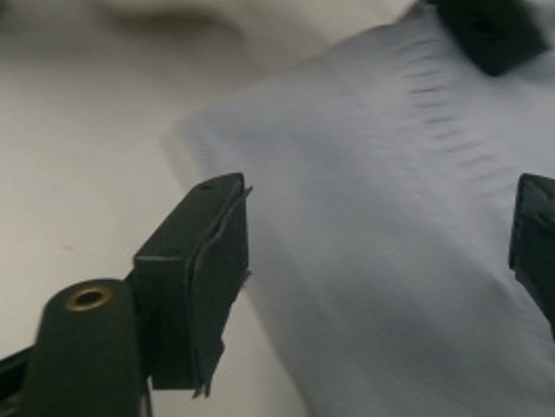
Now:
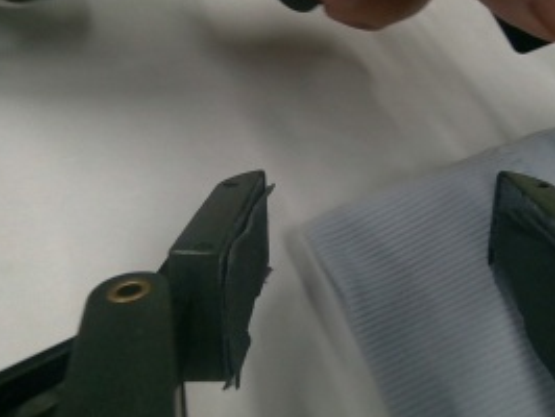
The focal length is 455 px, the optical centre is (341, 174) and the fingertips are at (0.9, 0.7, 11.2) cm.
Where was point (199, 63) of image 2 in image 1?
[101, 36]
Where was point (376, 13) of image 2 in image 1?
out of view
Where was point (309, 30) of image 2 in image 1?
[193, 5]
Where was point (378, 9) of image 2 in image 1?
out of view
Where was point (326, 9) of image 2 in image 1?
out of view
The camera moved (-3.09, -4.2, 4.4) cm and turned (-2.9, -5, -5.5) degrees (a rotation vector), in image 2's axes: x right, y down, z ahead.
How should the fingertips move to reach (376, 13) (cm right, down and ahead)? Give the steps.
In image 1: out of view, so can't triangulate
Depth by eye ≈ 12.1 cm
Right of the camera = (x - centre x) × depth / focal length = (376 - 341) × 12.1 / 455 = 0.9 cm
Down from the camera = (y - centre y) × depth / focal length = (13 - 174) × 12.1 / 455 = -4.3 cm
From the fingertips = (right, down, depth) - fingertips = (0.9, -4.3, 12.1) - (0.9, 0.7, 11.2) = (0.0, -5.0, 0.9) cm
If I closed now, would that point be between the fingertips? no
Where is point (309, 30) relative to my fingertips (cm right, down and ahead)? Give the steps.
In image 1: (193, 5)
Lens distortion: small
Without the rotation = (193, 5) rotated by (2.9, 5, 5.5) degrees = (251, -29)
Disparity in y = -29 - 30 = -59 px
Pixels from centre = -29 - 174 = -203 px
Depth = (focal length × move down - pixels from centre × move ahead) / disparity = (455 × (-4.2) - (-203) × 4.4) / (-59) = (-1911 - (-893.2)) / (-59) = -1017.8 / (-59) = 17.3 cm
Right of the camera = (x - centre x) × depth / focal length = (309 - 341) × 17.3 / 455 = -1.2 cm
Down from the camera = (y - centre y) × depth / focal length = (30 - 174) × 17.3 / 455 = -5.5 cm
From the fingertips = (right, down, depth) - fingertips = (-1.2, -5.5, 17.3) - (0.9, 0.7, 11.2) = (-2.1, -6.2, 6.1) cm
If I closed now, would that point be between the fingertips? no
